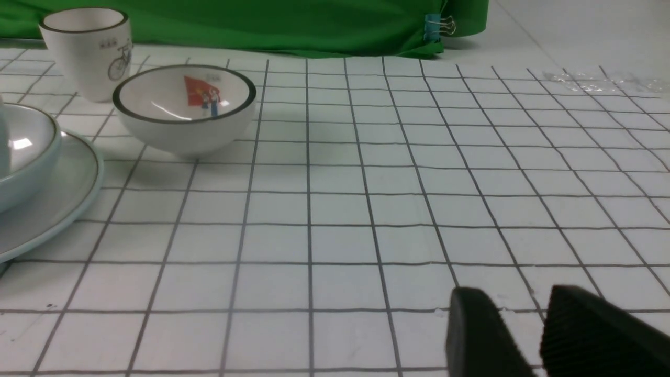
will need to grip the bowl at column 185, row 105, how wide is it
Probably around 106 millimetres.

